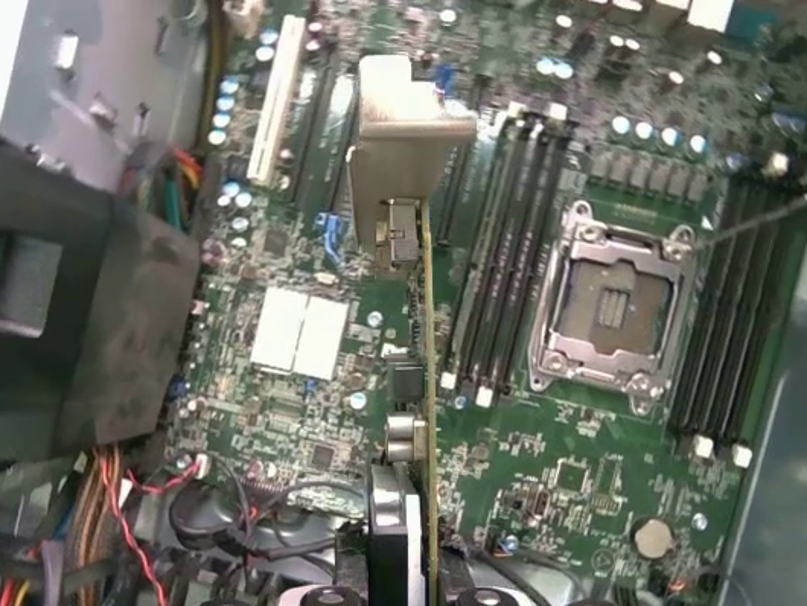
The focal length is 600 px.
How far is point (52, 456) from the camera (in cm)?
21.3
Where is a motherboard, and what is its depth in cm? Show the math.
Pixel: (620, 216)
Endpoints: (220, 173), (784, 316)
Apparent size = sqrt((784 - 220)^2 + (316 - 173)^2) = 582 px
True size ≈ 30.9 cm
Depth = focal length * true size / apparent size = 600 * 30.9 / 582 = 31.9 cm
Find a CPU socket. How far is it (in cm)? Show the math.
Pixel: (617, 290)
Endpoints: (595, 385), (630, 229)
Apparent size = sqrt((630 - 595)^2 + (385 - 229)^2) = 160 px
True size ≈ 8.4 cm
Depth = focal length * true size / apparent size = 600 * 8.4 / 160 = 31.5 cm
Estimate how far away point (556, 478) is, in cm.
32.2
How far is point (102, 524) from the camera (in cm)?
25.1
